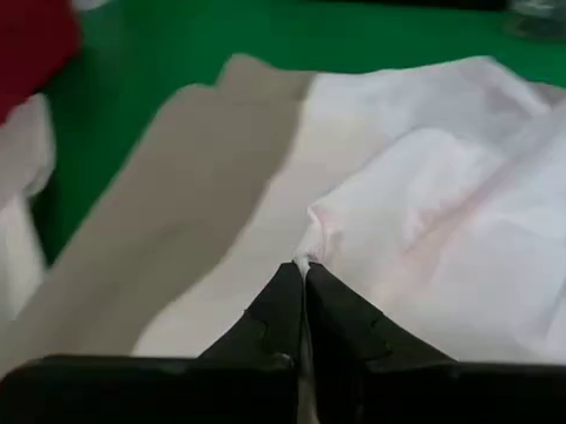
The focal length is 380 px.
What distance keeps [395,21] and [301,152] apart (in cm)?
33.4

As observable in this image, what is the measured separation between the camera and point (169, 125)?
0.733 feet

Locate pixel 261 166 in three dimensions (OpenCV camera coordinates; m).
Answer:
(-0.012, -0.025, 0.212)

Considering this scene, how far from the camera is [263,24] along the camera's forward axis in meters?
0.463

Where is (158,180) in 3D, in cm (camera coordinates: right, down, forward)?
(-6.6, -1.6, 19.7)

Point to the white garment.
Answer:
(320,236)

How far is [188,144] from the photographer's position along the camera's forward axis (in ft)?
0.709

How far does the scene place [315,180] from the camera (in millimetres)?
201

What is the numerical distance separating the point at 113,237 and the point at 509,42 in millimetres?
452

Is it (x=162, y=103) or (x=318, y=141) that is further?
(x=162, y=103)

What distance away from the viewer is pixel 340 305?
0.078 meters

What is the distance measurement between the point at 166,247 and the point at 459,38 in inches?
16.27

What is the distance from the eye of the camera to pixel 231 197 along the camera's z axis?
198mm

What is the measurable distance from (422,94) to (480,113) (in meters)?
0.033

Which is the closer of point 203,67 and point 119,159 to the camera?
point 119,159

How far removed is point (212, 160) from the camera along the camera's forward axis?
0.211m

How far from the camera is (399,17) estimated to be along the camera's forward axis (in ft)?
1.541

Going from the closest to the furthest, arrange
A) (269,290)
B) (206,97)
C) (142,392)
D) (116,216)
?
(142,392) → (269,290) → (116,216) → (206,97)
